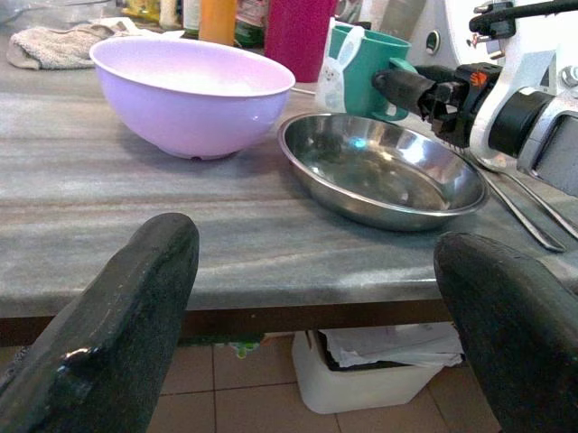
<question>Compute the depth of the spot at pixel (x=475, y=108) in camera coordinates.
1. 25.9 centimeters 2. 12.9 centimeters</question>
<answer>1.</answer>
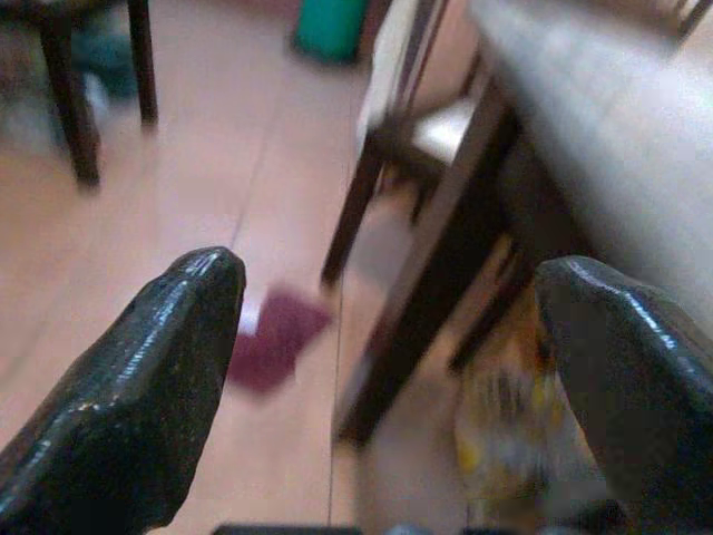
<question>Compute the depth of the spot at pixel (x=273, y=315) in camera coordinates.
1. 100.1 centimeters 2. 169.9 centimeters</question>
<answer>1.</answer>
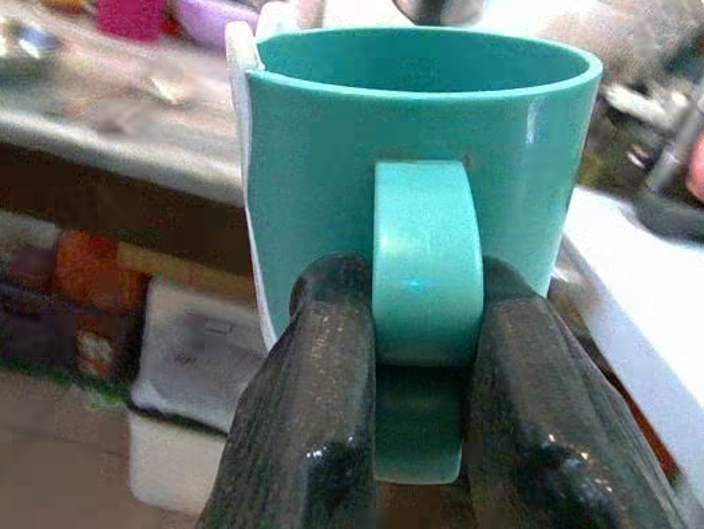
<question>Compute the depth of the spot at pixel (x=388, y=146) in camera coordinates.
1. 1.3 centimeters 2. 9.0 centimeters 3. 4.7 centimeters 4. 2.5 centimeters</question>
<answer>2.</answer>
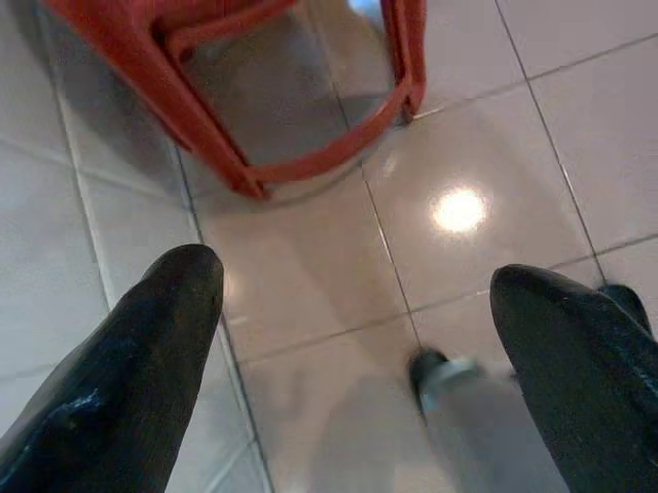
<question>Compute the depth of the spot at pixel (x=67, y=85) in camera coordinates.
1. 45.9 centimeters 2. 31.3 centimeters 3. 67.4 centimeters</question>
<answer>1.</answer>
